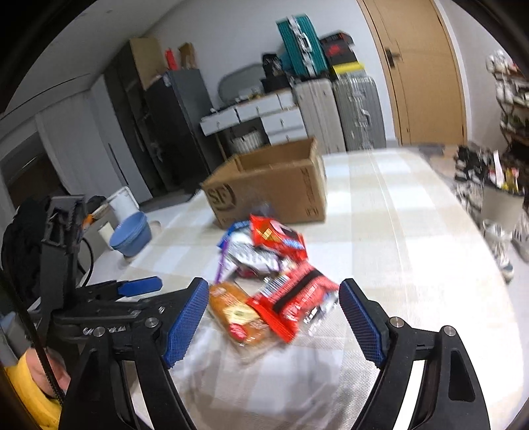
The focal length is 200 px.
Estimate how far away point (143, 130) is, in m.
2.12
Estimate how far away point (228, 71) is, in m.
1.79
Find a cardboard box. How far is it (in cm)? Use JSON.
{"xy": [283, 176], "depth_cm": 30.7}
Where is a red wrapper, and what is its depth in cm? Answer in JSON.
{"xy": [294, 293], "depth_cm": 18.7}
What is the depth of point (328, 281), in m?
0.19
